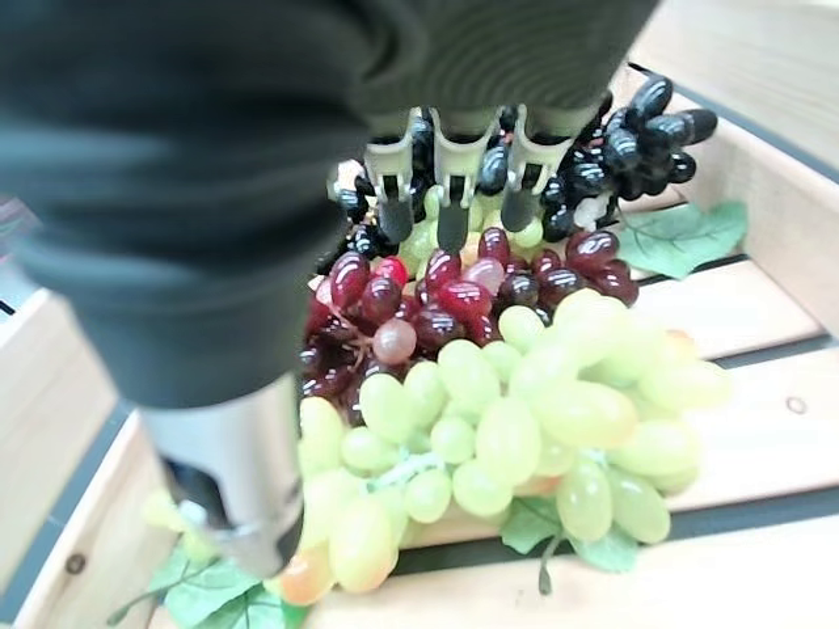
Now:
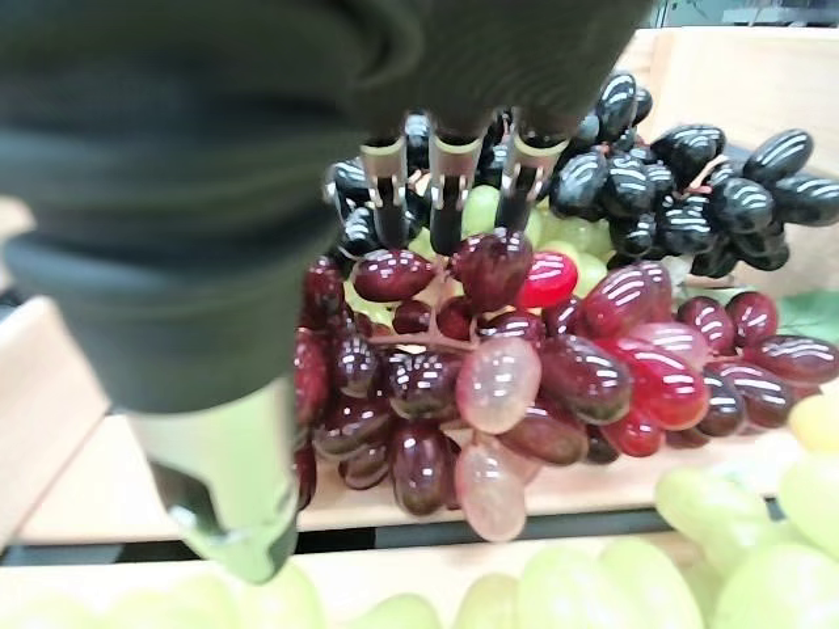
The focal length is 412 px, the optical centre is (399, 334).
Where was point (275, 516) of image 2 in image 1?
on the gripper
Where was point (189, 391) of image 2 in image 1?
on the gripper
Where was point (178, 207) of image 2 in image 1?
on the gripper
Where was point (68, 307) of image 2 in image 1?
on the gripper
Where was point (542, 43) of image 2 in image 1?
on the gripper
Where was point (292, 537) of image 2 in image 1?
on the gripper
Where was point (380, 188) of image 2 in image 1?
on the gripper
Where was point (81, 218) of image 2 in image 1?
on the gripper
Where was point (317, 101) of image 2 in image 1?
on the gripper
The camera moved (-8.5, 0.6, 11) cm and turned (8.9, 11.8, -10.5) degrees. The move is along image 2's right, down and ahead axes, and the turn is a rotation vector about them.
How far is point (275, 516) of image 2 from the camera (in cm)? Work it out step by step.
Same point in image 1: it moves with the camera, so can't triangulate
Depth by eye ≈ 8.0 cm
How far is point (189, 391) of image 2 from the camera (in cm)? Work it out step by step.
Same point in image 1: it moves with the camera, so can't triangulate
Depth by eye ≈ 6.1 cm
